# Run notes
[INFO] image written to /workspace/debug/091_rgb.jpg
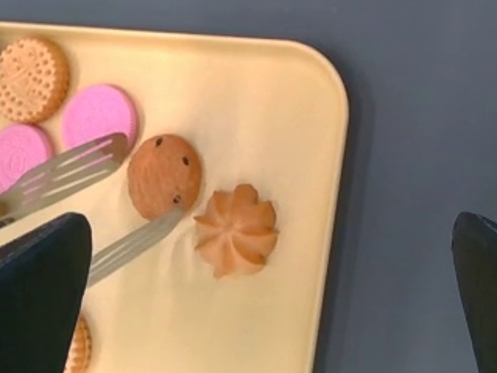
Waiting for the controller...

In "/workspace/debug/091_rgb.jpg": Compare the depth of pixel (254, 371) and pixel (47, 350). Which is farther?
pixel (254, 371)
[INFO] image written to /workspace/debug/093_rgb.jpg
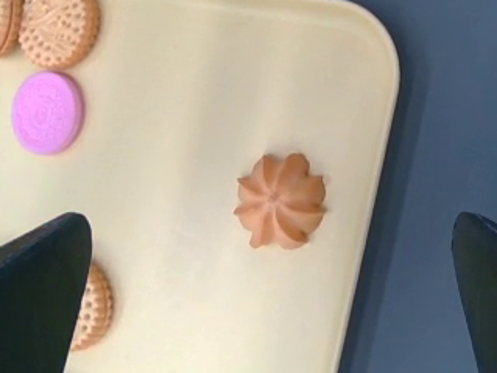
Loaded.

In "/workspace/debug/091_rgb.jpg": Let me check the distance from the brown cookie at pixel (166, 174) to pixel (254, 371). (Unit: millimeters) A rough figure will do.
104
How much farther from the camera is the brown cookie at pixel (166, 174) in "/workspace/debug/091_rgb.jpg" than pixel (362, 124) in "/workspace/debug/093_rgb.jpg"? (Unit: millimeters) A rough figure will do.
45
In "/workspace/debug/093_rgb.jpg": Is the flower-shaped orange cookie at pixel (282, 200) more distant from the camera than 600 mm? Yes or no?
No.
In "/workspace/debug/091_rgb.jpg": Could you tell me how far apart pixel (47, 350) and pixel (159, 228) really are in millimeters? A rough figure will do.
189
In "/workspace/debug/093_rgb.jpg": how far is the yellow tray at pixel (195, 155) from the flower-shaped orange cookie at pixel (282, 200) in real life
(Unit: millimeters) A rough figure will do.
54
